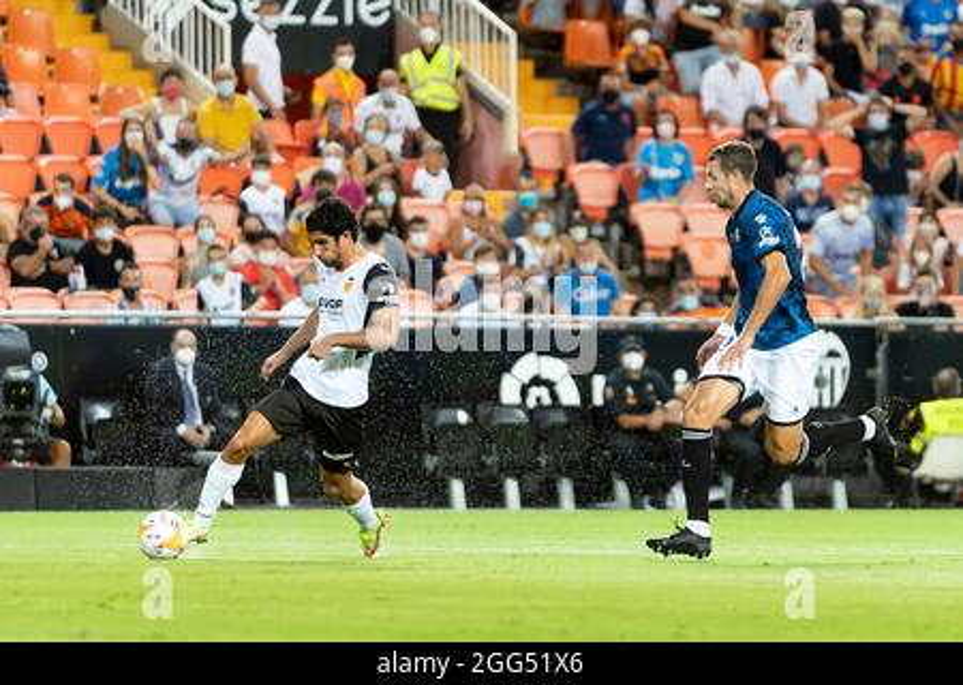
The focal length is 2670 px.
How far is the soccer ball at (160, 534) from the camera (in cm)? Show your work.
Opposite edges: (137, 534), (189, 534)
Real span ≈ 28.7 cm
Apparent span = 189 - 137 = 52 px
Depth = focal length × real span / apparent span = 2670 × 28.7 / 52 = 1473.6 cm
